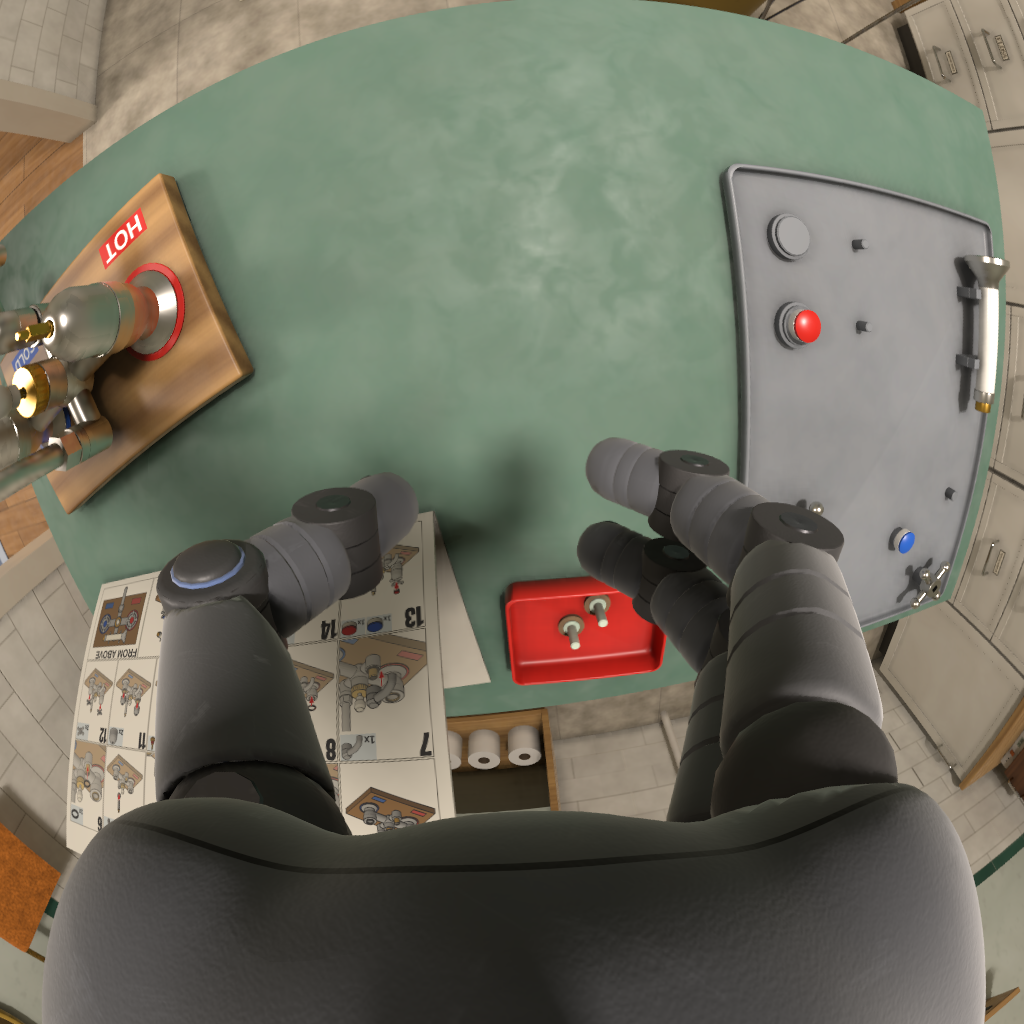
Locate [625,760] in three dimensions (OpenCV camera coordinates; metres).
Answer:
(0.431, 0.943, 1.556)

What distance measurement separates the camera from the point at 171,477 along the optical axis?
34.0 cm

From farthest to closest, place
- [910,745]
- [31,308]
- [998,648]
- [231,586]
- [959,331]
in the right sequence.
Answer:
[910,745] > [998,648] > [959,331] > [31,308] > [231,586]

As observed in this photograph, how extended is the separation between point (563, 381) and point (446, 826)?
0.315 metres

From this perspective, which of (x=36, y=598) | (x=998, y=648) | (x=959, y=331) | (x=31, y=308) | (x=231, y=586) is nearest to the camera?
(x=231, y=586)

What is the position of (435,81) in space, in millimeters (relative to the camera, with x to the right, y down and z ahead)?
(-53, -299, 222)

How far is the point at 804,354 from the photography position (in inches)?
12.04

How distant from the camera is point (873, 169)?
0.234 metres

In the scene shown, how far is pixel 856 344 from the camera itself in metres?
0.300

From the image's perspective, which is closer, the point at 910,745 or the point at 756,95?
the point at 756,95

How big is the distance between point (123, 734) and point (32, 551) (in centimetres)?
88.3

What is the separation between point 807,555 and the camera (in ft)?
0.244

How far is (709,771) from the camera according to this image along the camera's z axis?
0.229ft

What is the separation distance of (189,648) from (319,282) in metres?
0.300

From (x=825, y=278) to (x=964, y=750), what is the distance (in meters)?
1.865

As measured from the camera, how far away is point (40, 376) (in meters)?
0.201

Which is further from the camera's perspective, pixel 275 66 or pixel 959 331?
pixel 959 331

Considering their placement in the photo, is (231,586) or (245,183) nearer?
(231,586)

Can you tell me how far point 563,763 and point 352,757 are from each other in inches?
62.58

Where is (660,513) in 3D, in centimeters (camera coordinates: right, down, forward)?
(4.2, 0.0, 12.8)

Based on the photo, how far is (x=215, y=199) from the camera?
0.246 meters

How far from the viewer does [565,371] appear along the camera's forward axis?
12.52 inches

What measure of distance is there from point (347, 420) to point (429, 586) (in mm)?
137
